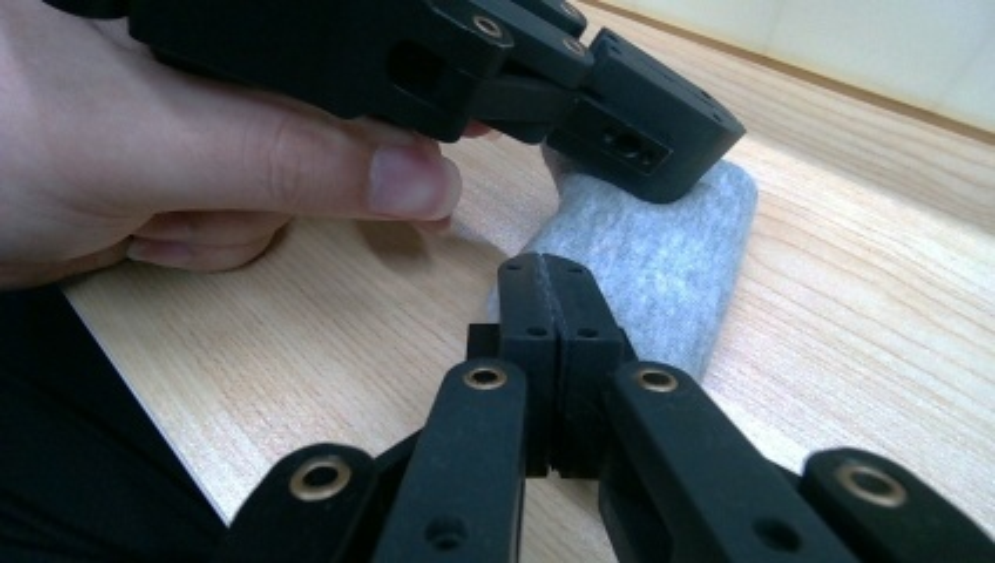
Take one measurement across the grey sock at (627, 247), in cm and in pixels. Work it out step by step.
Actual span ≈ 4.5 cm
Opposite edges: (544, 225), (735, 276)
Span in the image = √((735 − 544)² + (276 − 225)²) = 198 px
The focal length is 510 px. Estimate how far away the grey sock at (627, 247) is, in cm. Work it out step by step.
Depth = focal length × actual span / span in the image = 510 × 4.5 / 198 = 11.6 cm
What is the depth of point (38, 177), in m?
0.088
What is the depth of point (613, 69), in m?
0.098
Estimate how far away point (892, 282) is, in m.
0.131
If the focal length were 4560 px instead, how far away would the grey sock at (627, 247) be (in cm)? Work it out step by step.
Depth = focal length × actual span / span in the image = 4560 × 4.5 / 198 = 103.6 cm
